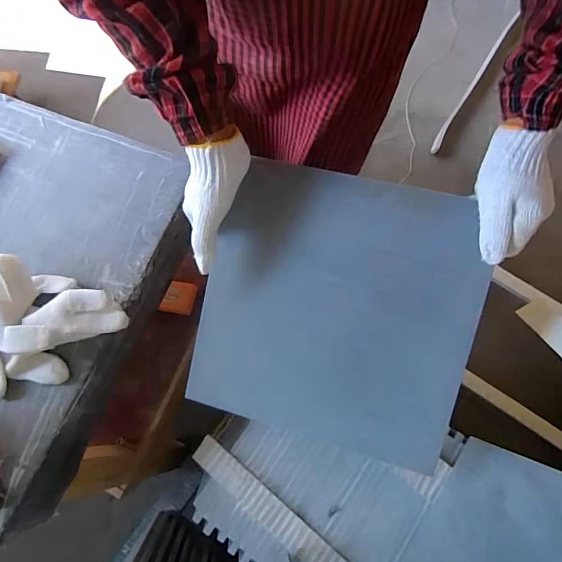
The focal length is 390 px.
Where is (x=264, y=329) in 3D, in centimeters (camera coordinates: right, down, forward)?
(-2.0, 6.1, 48.8)

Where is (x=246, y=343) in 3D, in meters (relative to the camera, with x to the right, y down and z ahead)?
(-0.041, 0.078, 0.490)

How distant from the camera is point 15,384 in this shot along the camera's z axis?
46.2 centimetres

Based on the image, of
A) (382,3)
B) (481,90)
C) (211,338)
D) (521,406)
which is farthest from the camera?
(481,90)

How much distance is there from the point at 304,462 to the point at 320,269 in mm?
289

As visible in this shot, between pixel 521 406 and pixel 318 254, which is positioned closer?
pixel 318 254

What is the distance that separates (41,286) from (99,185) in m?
0.152

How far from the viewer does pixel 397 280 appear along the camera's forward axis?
0.414m

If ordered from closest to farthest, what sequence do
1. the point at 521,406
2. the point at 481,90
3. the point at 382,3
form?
the point at 382,3
the point at 521,406
the point at 481,90

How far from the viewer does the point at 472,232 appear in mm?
393

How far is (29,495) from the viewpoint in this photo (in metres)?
0.441

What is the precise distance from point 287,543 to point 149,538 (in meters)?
0.298

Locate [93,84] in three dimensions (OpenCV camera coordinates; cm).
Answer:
(-62.0, -65.1, 131.0)

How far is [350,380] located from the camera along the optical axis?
44.0cm

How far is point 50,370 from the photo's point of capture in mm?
456

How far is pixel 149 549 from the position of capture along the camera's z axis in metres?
0.661

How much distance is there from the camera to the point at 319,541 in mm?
529

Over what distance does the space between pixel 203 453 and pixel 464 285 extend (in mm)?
419

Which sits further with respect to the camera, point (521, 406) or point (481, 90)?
point (481, 90)

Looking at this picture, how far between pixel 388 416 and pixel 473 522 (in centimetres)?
17.4

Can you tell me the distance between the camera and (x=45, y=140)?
55.6 cm

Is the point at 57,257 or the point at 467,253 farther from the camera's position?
the point at 57,257

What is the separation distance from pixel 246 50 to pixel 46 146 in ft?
1.029
